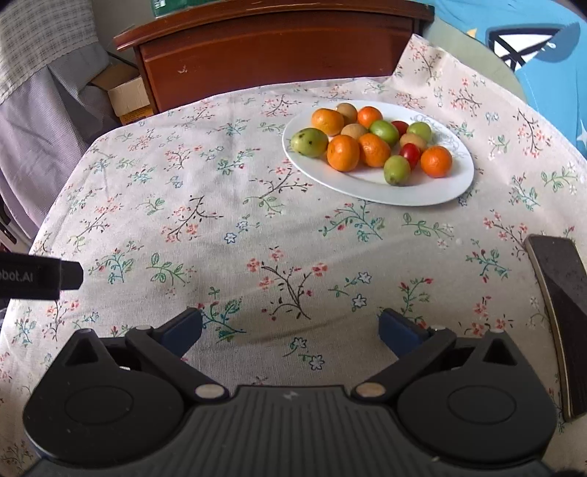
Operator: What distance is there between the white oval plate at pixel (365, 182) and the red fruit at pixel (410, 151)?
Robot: 2.3 inches
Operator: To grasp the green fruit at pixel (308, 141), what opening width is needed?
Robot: 1.3 inches
